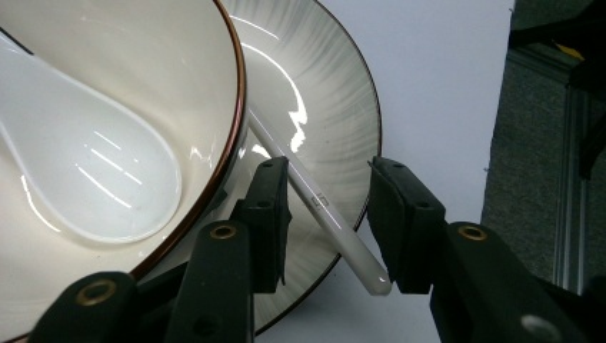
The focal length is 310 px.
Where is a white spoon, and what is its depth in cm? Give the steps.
Location: (93, 177)
Opposite edges: (41, 199), (103, 96)
Size in the image = √((103 - 41)² + (199 - 96)²) = 120 px
True size ≈ 3.9 cm
Distance from the camera = focal length × true size / size in the image = 310 × 3.9 / 120 = 10.1 cm
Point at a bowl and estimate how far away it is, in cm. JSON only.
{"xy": [142, 43], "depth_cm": 11.4}
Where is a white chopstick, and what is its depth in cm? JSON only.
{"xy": [315, 199], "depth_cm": 9.7}
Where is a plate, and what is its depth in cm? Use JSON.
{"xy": [336, 107], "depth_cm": 14.2}
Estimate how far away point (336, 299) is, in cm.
13.0
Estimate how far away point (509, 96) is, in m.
0.970
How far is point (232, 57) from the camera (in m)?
0.081
